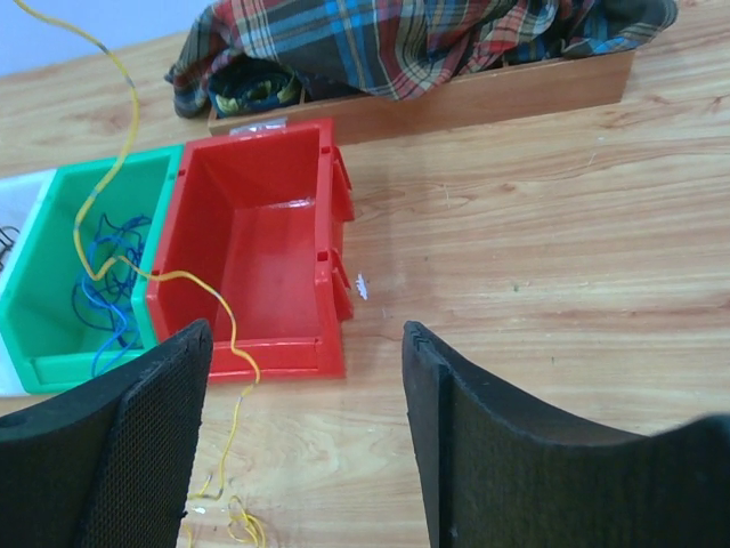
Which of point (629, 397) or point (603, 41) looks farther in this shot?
point (603, 41)

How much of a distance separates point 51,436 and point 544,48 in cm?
41.2

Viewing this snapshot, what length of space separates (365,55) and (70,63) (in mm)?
527

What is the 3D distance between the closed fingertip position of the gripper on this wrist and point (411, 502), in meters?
0.184

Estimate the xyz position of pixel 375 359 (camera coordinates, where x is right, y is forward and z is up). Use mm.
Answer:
(7, 336, -58)

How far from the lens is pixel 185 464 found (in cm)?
11.9

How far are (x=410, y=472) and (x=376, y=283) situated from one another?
0.133m

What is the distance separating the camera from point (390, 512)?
0.936 ft

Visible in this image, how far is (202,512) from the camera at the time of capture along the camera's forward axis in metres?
0.305

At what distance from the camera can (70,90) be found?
0.611m

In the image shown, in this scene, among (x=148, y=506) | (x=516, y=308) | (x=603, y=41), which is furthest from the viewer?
(x=603, y=41)

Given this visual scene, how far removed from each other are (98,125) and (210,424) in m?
0.414

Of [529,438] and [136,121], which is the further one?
[136,121]

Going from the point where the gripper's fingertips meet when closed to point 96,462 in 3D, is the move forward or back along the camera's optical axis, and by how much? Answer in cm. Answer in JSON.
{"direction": "back", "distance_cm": 7.6}

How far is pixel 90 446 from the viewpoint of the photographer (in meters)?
0.071

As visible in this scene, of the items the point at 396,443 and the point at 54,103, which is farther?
the point at 54,103

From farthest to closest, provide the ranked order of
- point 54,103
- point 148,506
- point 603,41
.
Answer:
point 54,103 > point 603,41 > point 148,506

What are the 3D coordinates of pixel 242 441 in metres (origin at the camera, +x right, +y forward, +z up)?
(-0.083, 0.324, -0.112)

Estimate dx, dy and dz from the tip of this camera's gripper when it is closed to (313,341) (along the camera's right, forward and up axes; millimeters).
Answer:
(-15, 154, -23)

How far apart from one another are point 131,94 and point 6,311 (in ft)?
1.164

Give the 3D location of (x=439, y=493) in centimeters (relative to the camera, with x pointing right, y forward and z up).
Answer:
(1.6, 10.5, -4.6)

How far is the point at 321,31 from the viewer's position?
1.129ft

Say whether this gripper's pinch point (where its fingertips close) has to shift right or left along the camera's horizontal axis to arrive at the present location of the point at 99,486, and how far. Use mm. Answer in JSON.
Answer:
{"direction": "left", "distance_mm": 24}

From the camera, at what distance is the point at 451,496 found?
0.097 meters

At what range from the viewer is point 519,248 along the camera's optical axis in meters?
0.359

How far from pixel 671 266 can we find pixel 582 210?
0.068 metres

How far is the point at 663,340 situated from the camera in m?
0.307
